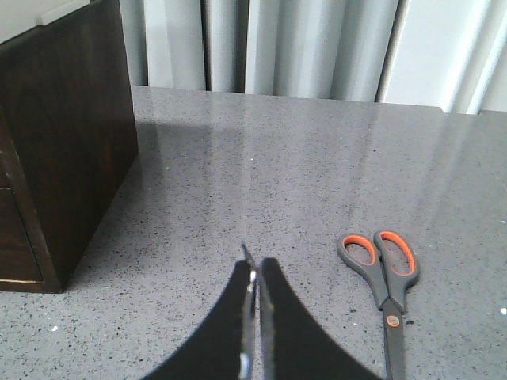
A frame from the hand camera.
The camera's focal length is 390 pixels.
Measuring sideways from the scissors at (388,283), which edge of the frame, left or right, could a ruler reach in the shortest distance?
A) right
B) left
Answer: A
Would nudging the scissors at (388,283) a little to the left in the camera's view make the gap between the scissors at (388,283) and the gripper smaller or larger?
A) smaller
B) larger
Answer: A
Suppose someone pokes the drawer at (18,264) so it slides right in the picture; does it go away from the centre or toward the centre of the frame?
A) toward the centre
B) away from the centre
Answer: A
